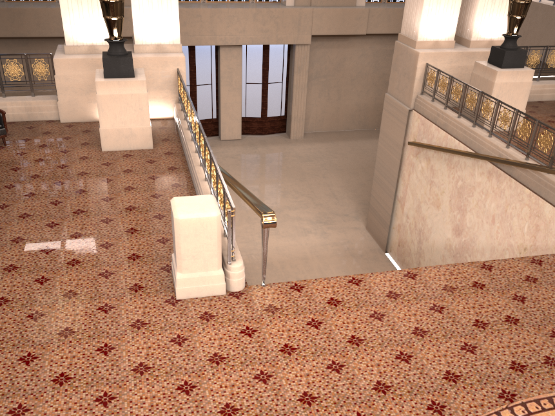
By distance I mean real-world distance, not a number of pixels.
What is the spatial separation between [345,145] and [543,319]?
41.4 feet

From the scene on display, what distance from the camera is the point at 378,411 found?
3.86 metres

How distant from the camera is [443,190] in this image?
945 cm

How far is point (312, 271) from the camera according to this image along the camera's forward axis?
35.8ft

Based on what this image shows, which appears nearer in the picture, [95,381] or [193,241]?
[95,381]

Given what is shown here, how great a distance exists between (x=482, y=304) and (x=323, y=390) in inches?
74.5

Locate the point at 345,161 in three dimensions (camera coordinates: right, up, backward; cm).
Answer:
(190, 127, -1603)

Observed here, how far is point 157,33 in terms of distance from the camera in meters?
9.04

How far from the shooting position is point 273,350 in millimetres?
4390

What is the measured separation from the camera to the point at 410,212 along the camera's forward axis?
34.7 ft

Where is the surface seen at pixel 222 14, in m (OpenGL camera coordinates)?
(-1.43, 5.02, -15.34)

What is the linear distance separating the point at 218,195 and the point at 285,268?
557 centimetres

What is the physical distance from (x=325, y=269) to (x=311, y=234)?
1417mm

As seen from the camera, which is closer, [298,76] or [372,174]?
[372,174]

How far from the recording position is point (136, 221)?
619 cm

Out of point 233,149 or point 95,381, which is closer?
point 95,381

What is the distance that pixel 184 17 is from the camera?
596 inches

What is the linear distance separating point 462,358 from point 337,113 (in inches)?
562

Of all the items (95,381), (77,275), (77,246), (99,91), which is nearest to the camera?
(95,381)

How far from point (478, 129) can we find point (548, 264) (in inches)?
135

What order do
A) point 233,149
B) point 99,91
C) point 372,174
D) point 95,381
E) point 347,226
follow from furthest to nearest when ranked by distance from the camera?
1. point 233,149
2. point 372,174
3. point 347,226
4. point 99,91
5. point 95,381

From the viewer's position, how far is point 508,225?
7823 millimetres

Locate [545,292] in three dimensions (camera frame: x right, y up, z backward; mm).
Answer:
(2500, -791, -5283)
